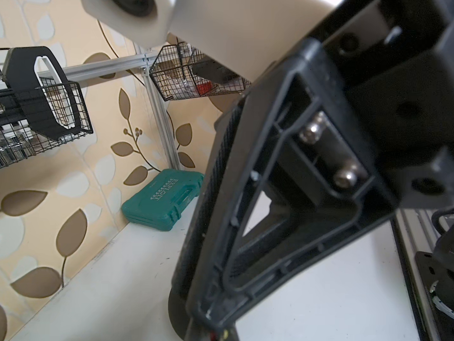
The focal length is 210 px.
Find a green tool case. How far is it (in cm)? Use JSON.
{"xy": [154, 207], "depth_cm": 63.5}
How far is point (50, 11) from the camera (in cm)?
47.0
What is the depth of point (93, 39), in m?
0.559
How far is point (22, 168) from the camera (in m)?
0.451
